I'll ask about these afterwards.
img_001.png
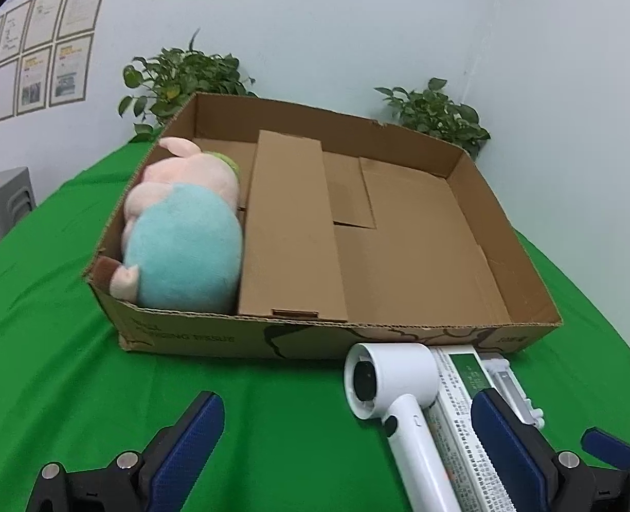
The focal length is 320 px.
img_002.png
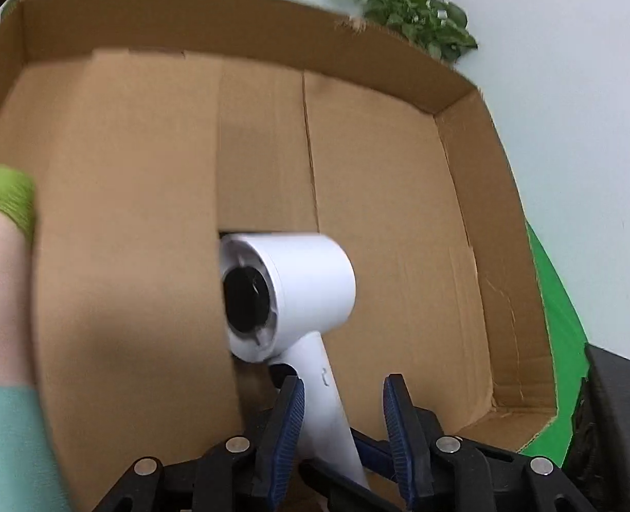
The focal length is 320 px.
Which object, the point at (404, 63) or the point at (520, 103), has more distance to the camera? the point at (520, 103)
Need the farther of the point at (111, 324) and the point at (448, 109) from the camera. the point at (448, 109)
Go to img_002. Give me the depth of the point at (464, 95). 33.4 cm
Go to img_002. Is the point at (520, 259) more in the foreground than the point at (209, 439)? no
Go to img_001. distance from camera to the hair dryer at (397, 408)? 23.3 cm
